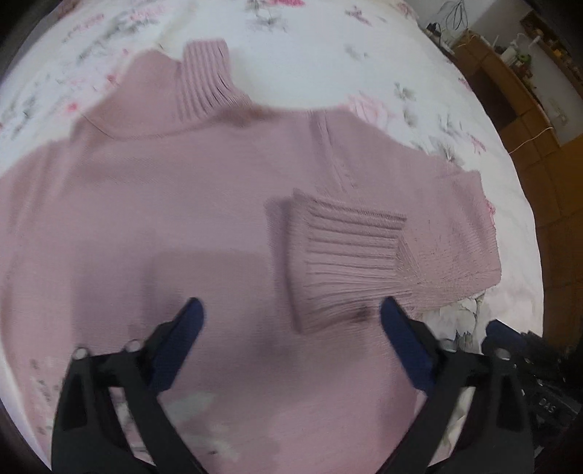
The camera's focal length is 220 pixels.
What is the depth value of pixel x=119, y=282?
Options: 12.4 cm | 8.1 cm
12.4 cm
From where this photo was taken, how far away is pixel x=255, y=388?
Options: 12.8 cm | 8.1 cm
12.8 cm
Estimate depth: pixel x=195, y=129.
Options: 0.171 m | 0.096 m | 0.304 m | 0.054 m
0.171 m
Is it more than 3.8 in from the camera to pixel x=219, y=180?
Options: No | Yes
Yes
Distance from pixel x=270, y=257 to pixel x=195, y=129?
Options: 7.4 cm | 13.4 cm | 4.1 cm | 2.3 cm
13.4 cm
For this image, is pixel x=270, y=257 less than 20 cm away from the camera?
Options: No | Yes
Yes
